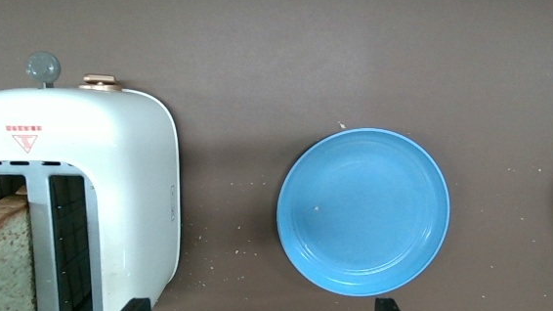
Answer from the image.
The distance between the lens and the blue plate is 44.8cm.
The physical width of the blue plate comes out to 19.6cm.
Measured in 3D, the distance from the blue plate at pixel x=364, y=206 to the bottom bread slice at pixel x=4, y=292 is 34.5cm.
